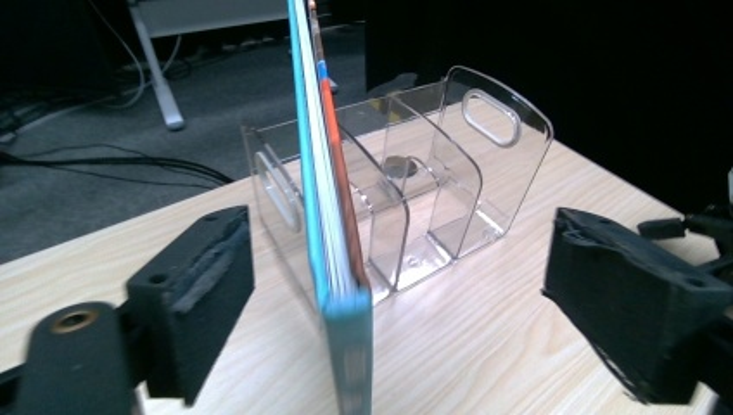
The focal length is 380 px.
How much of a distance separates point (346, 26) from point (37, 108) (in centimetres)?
182.0

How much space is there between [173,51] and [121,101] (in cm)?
40.1

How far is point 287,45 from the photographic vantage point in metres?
2.311

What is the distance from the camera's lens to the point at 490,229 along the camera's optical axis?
0.430 metres

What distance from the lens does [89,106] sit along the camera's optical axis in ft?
5.612

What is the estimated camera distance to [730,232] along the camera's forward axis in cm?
36.4

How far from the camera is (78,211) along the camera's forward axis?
1274mm

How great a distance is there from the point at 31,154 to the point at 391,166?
5.531 ft

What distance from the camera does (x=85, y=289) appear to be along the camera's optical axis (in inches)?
13.80

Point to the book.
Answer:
(334,215)

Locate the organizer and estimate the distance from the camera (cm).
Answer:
(450,163), 36.3 cm

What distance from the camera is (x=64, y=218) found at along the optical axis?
1250 millimetres

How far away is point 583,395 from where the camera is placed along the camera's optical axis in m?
0.309

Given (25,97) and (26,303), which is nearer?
(26,303)

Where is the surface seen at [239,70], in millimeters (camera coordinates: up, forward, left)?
(757, 2054, 699)

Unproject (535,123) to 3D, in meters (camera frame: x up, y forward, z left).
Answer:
(0.080, 0.354, -0.159)

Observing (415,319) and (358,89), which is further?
(358,89)

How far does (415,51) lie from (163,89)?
1163 mm

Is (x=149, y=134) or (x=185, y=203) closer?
(x=185, y=203)
